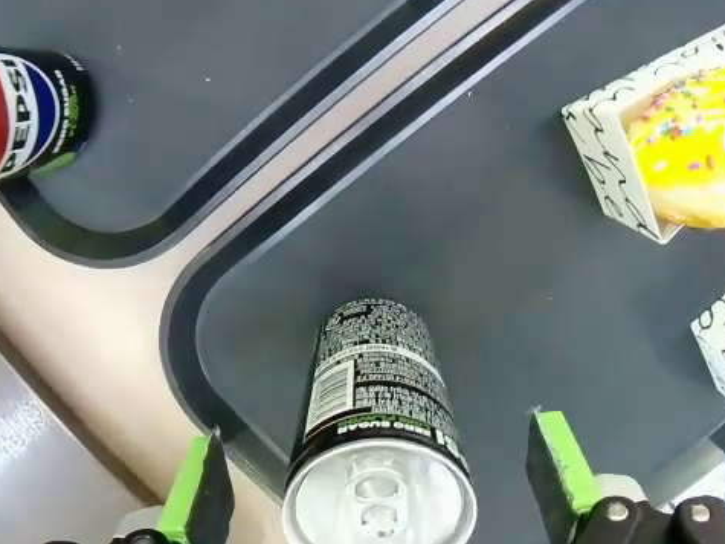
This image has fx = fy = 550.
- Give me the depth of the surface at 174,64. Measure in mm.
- 212 mm
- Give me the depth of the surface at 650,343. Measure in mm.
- 250 mm
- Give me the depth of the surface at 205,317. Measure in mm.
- 244 mm
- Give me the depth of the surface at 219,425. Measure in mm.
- 252 mm
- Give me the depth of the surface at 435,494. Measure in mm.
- 133 mm
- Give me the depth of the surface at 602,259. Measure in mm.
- 238 mm
